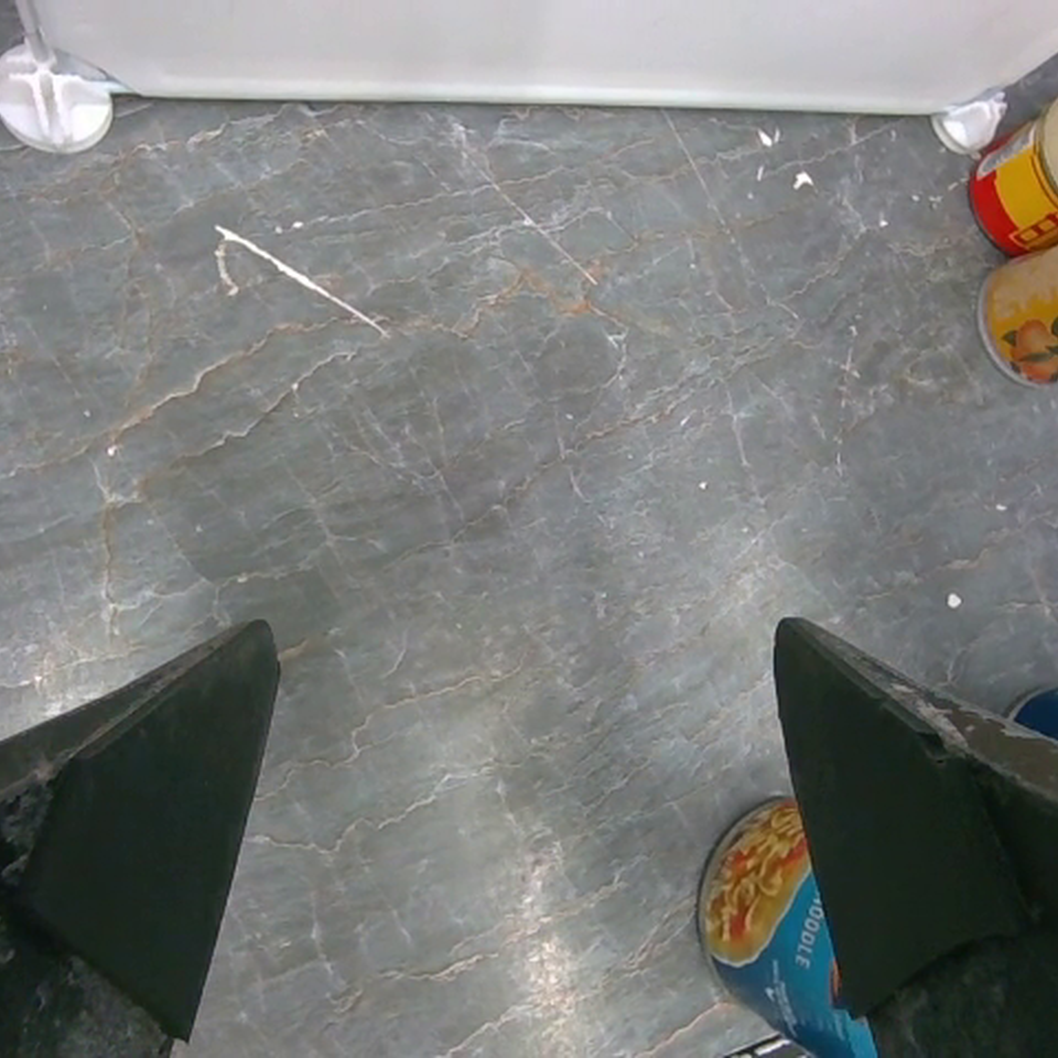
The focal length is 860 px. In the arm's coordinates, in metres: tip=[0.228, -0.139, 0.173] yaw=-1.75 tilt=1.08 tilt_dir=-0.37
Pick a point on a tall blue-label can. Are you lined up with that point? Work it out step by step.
Tall blue-label can: pixel (763, 924)
Where the gripper would land if lowered straight down: (370, 657)
Error right in the image: about 0.127 m
Error up in the image: about -0.091 m
Image right, in the arm's axes = (cos(yaw), sin(yaw)) = (cos(-1.75), sin(-1.75)) = (-0.178, -0.984)
Image up, in the arm's axes = (-sin(yaw), cos(yaw)) = (0.984, -0.178)
Move = error right * image right + error up * image up = 0.127 * (-0.178, -0.984) + (-0.091) * (0.984, -0.178) = (-0.112, -0.109) m
Goal = tip + move = (0.228, -0.139) + (-0.112, -0.109) = (0.116, -0.248) m
Length of the move = sqrt((-0.112)^2 + (-0.109)^2) = 0.156 m
Lined up (within 0.02 m)? 0.156 >= 0.02, so no
